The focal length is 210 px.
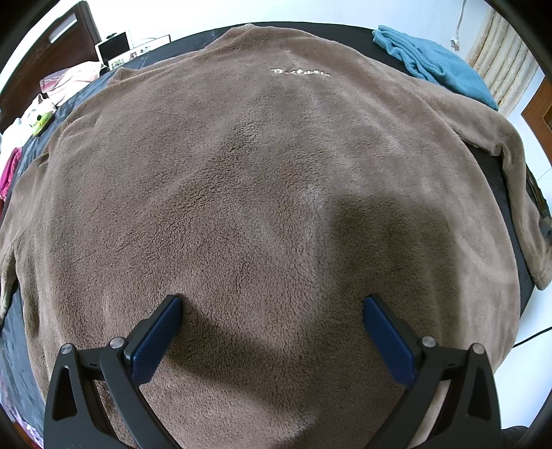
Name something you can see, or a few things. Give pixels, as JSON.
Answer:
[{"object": "folded blue towel", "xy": [438, 62]}, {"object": "black table", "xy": [497, 180]}, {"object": "large brown fleece garment", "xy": [262, 193]}]

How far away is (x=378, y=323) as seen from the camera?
85 mm

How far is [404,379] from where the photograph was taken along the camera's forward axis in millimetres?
53

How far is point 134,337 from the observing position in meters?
0.067

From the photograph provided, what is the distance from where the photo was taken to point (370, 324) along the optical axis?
0.306 feet
